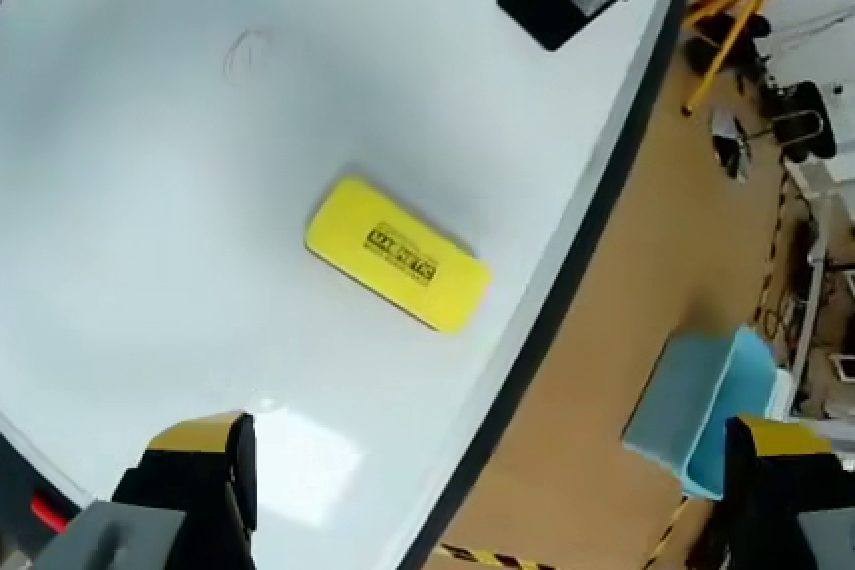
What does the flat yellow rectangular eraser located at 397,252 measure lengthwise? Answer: close to 11.1 cm
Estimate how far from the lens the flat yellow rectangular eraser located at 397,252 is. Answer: Looks like 23.9 cm.
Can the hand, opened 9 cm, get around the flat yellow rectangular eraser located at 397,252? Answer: yes
